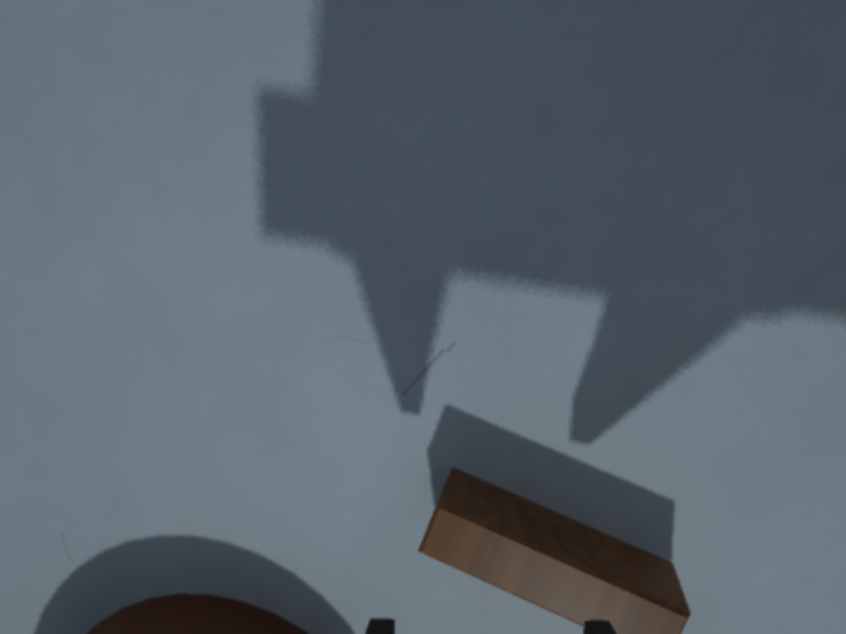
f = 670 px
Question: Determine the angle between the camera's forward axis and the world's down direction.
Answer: About 14°

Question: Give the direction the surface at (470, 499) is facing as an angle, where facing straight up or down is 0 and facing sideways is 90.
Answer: About 90°

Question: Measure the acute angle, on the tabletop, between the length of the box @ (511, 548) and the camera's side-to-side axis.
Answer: About 21°

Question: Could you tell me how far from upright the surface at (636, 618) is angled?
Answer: About 90°

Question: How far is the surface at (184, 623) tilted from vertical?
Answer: About 0°

